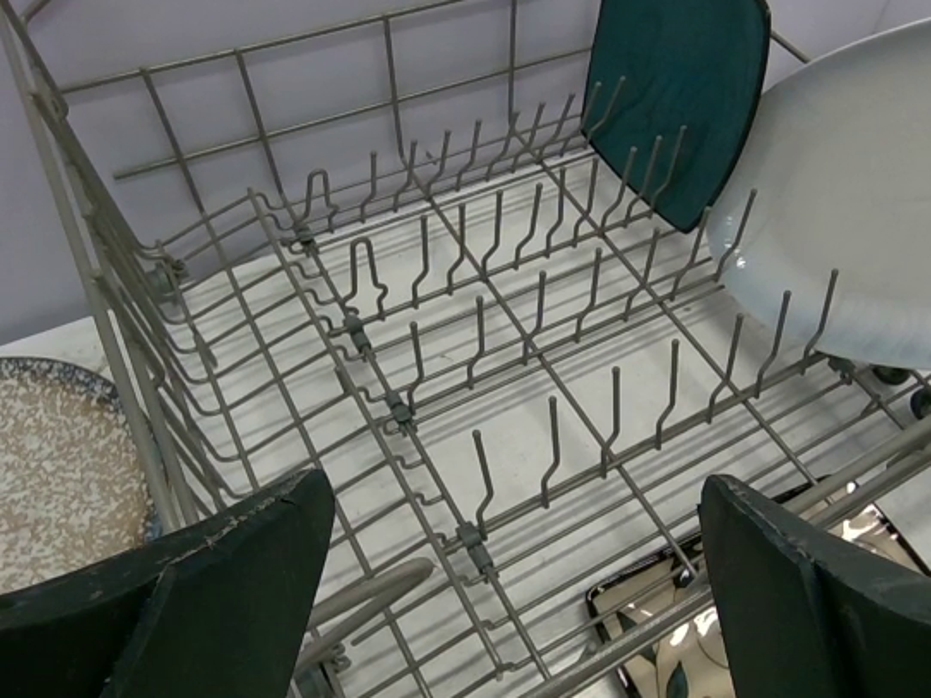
Relative to the rack at pixel (517, 370), the teal plate at pixel (689, 52) is on the right in the image.
Looking at the image, the rack at pixel (517, 370) is positioned relative to the teal plate at pixel (689, 52) in this vertical direction: down.
